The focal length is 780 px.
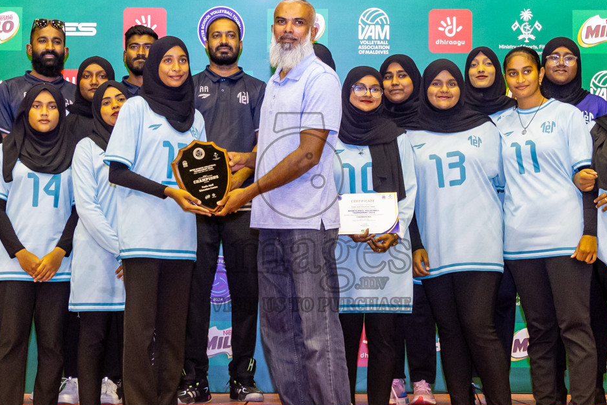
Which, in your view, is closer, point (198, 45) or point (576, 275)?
point (576, 275)

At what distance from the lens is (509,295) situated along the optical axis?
4323mm

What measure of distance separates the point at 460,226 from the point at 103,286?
1.71m

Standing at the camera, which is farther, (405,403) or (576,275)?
(405,403)

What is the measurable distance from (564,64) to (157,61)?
217 centimetres

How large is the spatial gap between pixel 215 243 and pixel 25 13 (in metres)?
2.41

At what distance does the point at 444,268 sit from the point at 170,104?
149cm

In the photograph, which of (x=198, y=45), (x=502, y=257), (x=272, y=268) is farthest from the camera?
(x=198, y=45)

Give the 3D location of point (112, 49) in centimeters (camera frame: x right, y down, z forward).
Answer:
(-133, -106, 550)

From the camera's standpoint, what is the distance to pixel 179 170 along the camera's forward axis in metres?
3.25

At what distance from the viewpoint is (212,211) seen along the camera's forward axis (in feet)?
10.5

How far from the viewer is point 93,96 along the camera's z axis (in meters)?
4.35

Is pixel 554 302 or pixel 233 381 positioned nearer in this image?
pixel 554 302

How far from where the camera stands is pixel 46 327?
12.4 feet

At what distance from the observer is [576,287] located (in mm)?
3610

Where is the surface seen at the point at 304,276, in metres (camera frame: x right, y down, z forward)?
(0.00, 0.29, 3.09)

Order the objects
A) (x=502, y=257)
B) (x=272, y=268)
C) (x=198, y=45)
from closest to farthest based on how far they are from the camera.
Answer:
1. (x=272, y=268)
2. (x=502, y=257)
3. (x=198, y=45)

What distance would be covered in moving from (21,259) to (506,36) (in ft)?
11.7

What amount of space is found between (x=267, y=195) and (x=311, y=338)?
60 cm

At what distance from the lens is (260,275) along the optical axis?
3229mm

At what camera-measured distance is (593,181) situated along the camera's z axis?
3627mm

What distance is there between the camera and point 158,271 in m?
3.34

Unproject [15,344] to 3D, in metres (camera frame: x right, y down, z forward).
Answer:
(-1.38, 0.68, 3.76)
